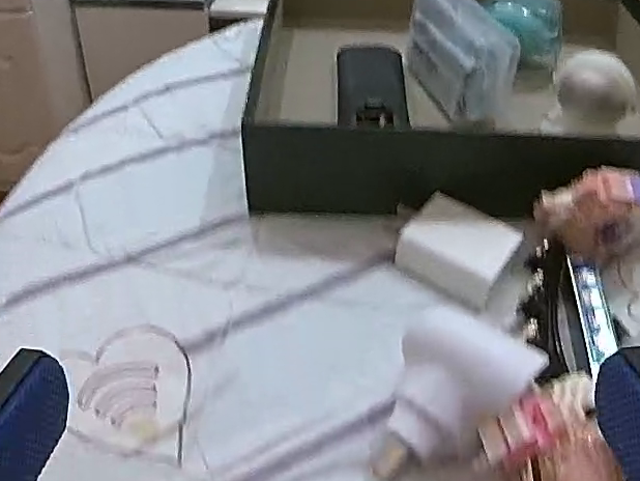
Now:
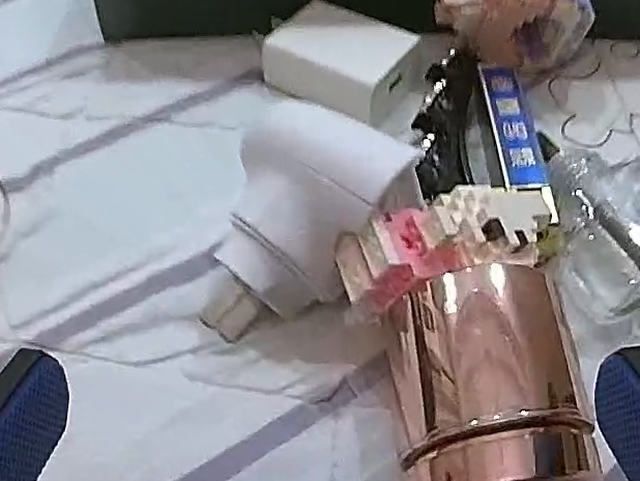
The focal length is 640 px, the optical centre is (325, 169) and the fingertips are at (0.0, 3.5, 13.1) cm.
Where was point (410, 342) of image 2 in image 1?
out of view
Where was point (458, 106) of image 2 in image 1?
[549, 289]
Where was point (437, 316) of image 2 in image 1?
[551, 471]
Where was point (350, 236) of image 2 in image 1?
[493, 417]
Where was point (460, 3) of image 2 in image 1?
[555, 206]
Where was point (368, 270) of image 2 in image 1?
[506, 441]
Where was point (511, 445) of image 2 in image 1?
out of view
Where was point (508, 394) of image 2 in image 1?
out of view
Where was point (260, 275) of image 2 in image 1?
[423, 441]
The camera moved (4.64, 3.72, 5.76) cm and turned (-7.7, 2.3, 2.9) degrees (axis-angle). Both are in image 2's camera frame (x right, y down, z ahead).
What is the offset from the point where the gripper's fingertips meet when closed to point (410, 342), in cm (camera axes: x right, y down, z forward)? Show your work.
Same point in image 1: out of view, so can't triangulate
Estimated depth: about 14.1 cm
Right of the camera = (x - centre x) * depth / focal length = (410 - 325) * 14.1 / 640 = 1.9 cm
Down from the camera = (y - centre y) * depth / focal length = (342 - 169) * 14.1 / 640 = 3.8 cm
From the fingertips = (right, down, depth) - fingertips = (1.9, 3.8, 14.1) - (0.0, 3.5, 13.1) = (1.9, 0.3, 1.0) cm
If I closed now, would that point be between the fingertips? maybe
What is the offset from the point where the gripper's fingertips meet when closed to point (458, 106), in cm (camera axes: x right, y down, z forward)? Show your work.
Same point in image 1: (549, 289)
Lens distortion: too large to triangulate
Estimated depth: about 22.4 cm
Right of the camera = (x - centre x) * depth / focal length = (458 - 325) * 22.4 / 640 = 4.7 cm
Down from the camera = (y - centre y) * depth / focal length = (106 - 169) * 22.4 / 640 = -2.2 cm
From the fingertips = (right, down, depth) - fingertips = (4.7, -2.2, 22.4) - (0.0, 3.5, 13.1) = (4.7, -5.7, 9.3) cm
If I closed now, would that point be between the fingertips? no
